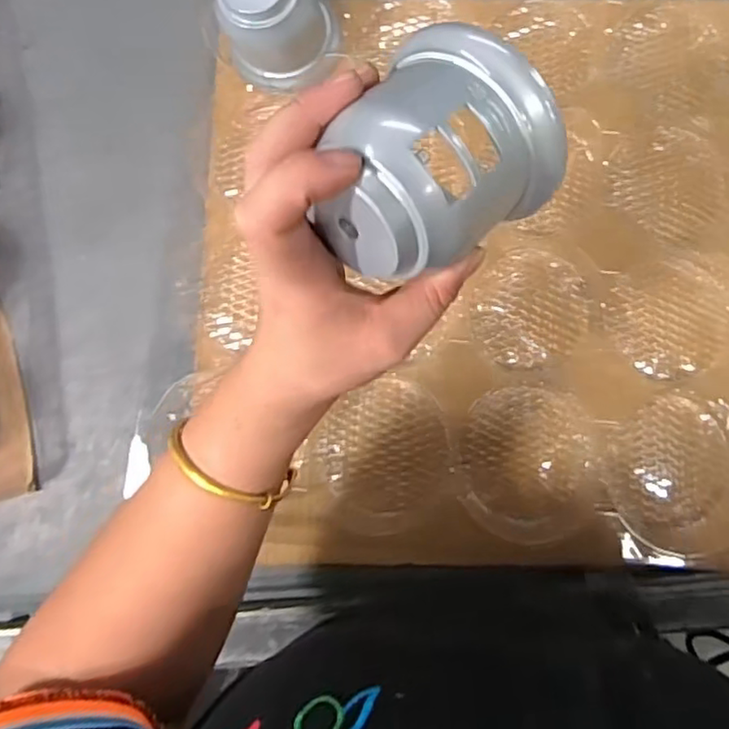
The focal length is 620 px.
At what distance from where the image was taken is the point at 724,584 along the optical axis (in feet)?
1.51

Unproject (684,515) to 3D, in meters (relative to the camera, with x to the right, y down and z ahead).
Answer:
(0.239, 0.109, 0.450)

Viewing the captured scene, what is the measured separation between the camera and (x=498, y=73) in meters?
0.21

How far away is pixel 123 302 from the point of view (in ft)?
1.73

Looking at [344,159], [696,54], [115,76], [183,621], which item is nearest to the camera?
[344,159]

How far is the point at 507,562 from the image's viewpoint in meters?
0.47

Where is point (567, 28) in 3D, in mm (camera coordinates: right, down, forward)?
(170, -280, 453)

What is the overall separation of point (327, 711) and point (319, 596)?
0.962ft

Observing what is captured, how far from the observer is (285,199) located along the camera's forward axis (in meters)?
0.20

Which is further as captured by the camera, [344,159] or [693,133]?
[693,133]

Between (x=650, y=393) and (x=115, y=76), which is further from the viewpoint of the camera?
(x=115, y=76)

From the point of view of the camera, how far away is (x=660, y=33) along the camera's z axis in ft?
1.45

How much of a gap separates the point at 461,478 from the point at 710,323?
0.23m

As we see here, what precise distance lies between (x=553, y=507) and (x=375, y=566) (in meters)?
0.14

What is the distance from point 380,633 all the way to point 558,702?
0.07 meters

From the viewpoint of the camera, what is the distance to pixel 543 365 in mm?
468

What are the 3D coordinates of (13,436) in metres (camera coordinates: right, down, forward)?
(-0.256, 0.045, 0.531)

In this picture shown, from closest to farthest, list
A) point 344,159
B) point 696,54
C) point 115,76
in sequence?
point 344,159 < point 696,54 < point 115,76

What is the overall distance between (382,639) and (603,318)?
0.31m

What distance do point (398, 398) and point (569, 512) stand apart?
0.498 feet

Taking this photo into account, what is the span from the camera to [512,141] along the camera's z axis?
22.1 cm

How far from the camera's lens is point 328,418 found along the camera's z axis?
0.50 metres

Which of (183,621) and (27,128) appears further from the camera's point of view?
(27,128)
